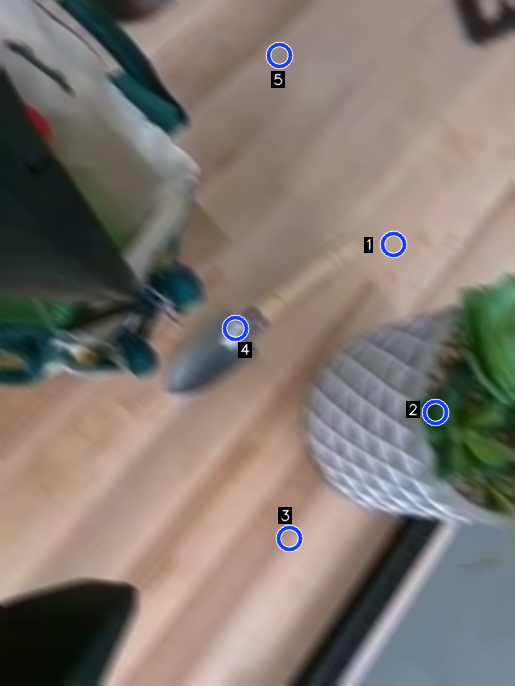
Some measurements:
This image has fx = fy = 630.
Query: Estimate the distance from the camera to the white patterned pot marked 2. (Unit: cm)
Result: About 34.2 centimetres
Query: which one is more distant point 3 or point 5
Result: Point 5
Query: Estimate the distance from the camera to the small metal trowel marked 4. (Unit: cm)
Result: About 43.6 centimetres
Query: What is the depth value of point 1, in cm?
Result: About 51.4 centimetres
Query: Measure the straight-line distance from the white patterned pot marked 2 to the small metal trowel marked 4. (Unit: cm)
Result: About 15.3 centimetres
